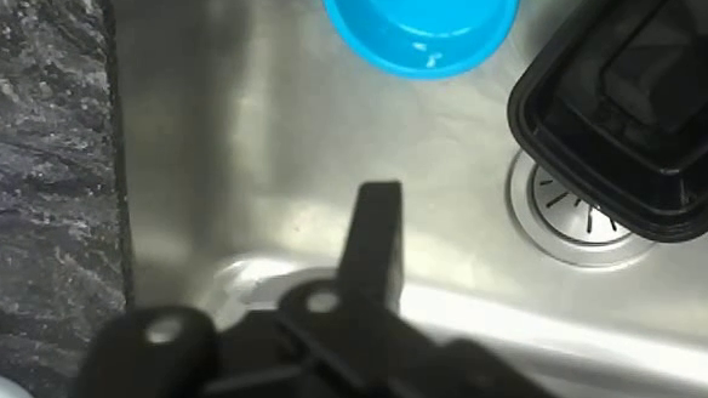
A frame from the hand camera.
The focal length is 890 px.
How far does the camera sit from the surface at (607, 57)? Tell me briefly.
Maybe 53.0 centimeters.
How far from the camera would you say the surface at (148, 390) is? Tell me briefly.
10.3 centimeters.
distance from camera to the surface at (551, 328)? Answer in a sentence.
The camera is 65.6 centimeters from the surface at (551, 328).
Check whether the distance from the camera to the surface at (400, 100) exceeds 46 centimeters. Write 1 for yes and 0 for no.
1
Work out how far the surface at (690, 154) is from the camera's viewpoint. Answer in a sentence.
It's about 54.6 centimeters away.
How far is it from the surface at (400, 100) over to the surface at (148, 390)? Tell me briefly.
Around 51.9 centimeters, point to point.
